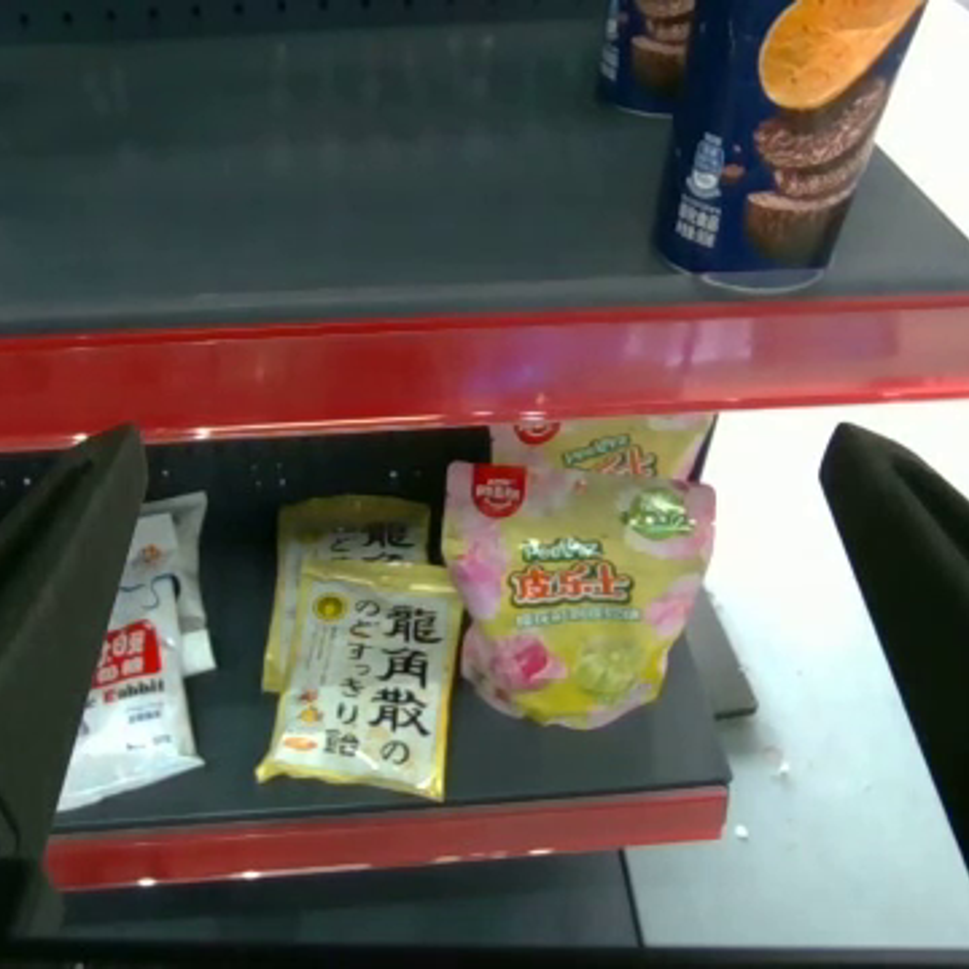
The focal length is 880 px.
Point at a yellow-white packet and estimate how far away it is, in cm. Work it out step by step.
Pixel: (364, 709)
Opposite edges: (292, 668), (450, 685)
Size in pixels = sqrt((450 - 292)^2 + (685 - 668)^2) = 159 px
Physical size ≈ 12.4 cm
Distance = focal length * physical size / size in pixels = 880 * 12.4 / 159 = 68.6 cm
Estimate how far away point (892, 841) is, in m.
1.13
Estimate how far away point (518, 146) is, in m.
0.41
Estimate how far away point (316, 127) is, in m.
0.42
